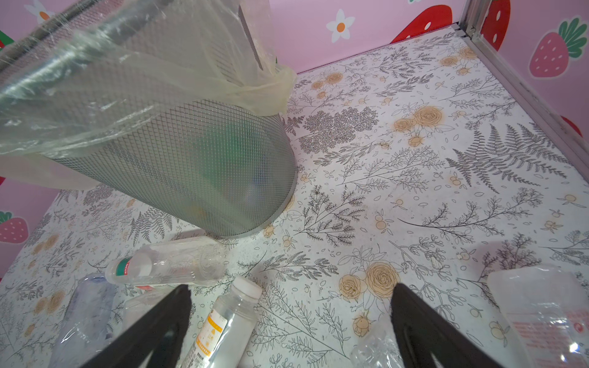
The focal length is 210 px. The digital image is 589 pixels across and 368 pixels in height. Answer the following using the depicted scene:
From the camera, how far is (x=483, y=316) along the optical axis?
0.217m

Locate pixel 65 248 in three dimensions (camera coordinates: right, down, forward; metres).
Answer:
(-0.533, 0.151, 0.487)

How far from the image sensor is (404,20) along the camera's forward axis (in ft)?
1.568

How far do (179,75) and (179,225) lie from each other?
35.0cm

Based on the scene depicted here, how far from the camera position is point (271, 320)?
27.7 centimetres

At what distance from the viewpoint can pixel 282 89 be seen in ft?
0.783

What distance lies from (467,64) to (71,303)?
2.803ft

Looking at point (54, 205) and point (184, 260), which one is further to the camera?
point (54, 205)

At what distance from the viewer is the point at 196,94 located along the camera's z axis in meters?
0.158

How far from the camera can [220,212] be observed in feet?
0.886

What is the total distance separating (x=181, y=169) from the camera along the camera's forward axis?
0.197 meters

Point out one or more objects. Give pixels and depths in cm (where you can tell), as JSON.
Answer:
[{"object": "white-capped bottle", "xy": [230, 314], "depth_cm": 24.5}, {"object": "crushed clear bottle", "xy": [541, 305]}]

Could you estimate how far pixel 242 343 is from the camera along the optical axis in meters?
0.248

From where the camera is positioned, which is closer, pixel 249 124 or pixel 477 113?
pixel 249 124

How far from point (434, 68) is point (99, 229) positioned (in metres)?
0.800

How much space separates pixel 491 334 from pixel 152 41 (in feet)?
1.219

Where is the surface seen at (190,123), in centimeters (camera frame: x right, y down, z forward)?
(-8.3, -4.5, 17.1)

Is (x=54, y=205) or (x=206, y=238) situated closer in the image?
(x=206, y=238)
